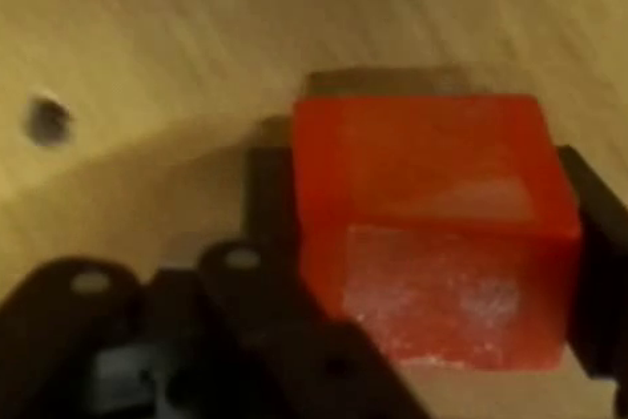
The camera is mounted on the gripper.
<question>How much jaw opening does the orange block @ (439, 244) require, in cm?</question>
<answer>Approximately 4.0 cm.</answer>
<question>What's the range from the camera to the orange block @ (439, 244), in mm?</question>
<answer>Close to 140 mm.</answer>
